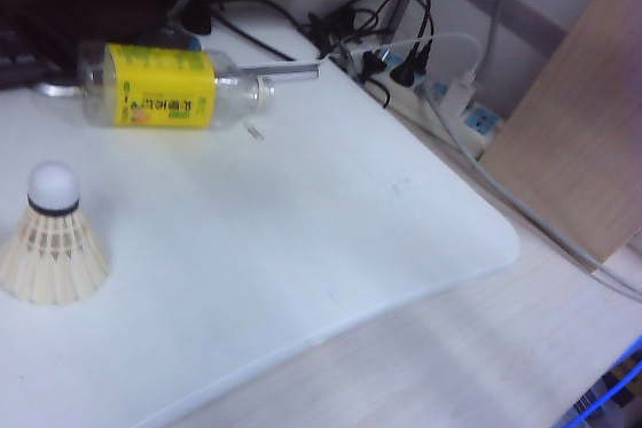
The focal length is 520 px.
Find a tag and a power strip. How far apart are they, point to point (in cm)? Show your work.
Tag: pixel (165, 86), depth ≈ 43.4 cm
Power strip: pixel (476, 126), depth ≈ 72.3 cm
Offset across the image ≈ 36.2 cm
Depth offset = 72.3 - 43.4 = 28.9 cm
Total distance = sqrt(offset across the image^2 + depth offset^2) = sqrt(36.2^2 + 28.9^2) = 46.3 cm
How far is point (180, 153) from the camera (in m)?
0.457
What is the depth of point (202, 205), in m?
0.423
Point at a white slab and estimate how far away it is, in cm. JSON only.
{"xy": [255, 247], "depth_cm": 41.0}
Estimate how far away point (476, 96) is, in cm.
80.3
